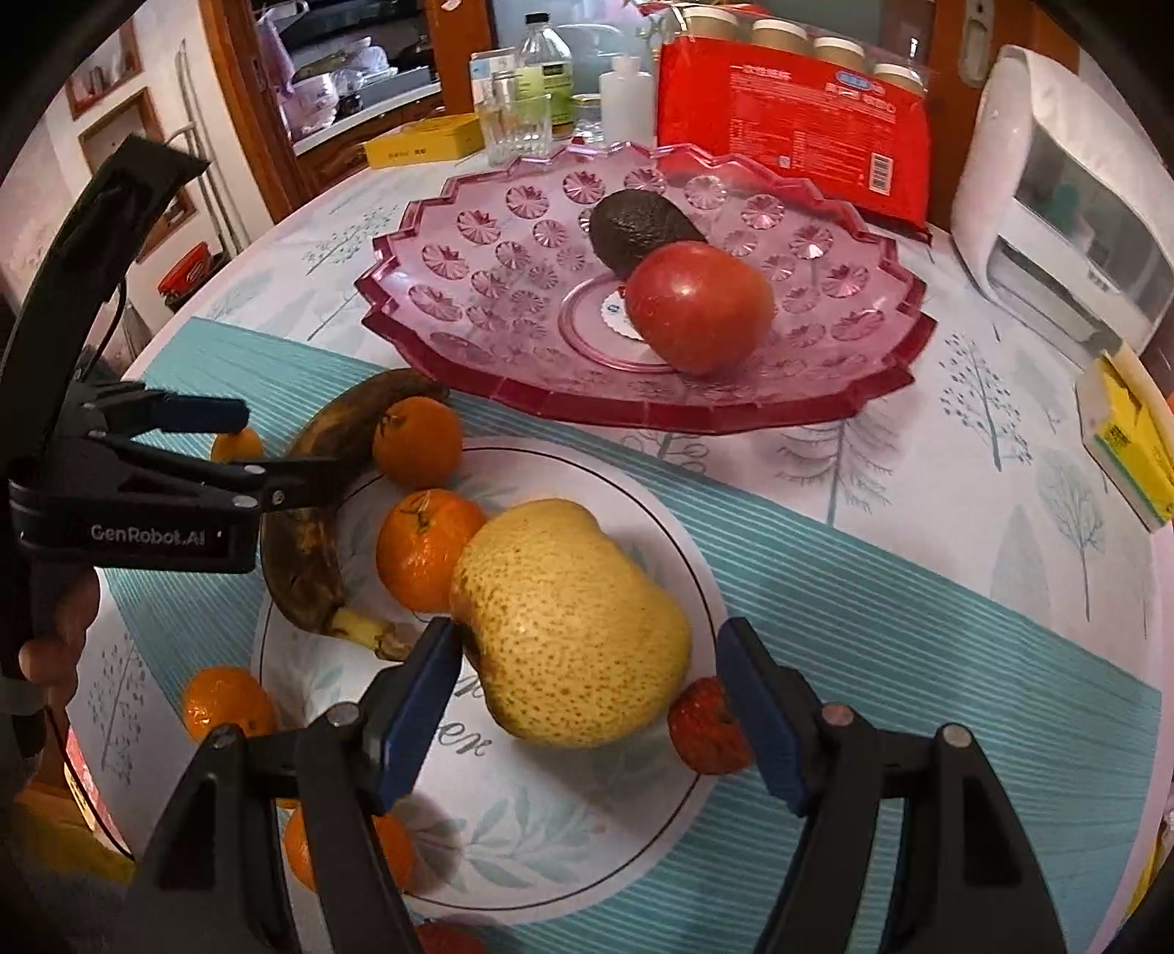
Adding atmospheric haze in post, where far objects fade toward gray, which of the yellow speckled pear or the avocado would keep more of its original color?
the yellow speckled pear
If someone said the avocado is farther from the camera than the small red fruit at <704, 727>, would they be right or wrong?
right
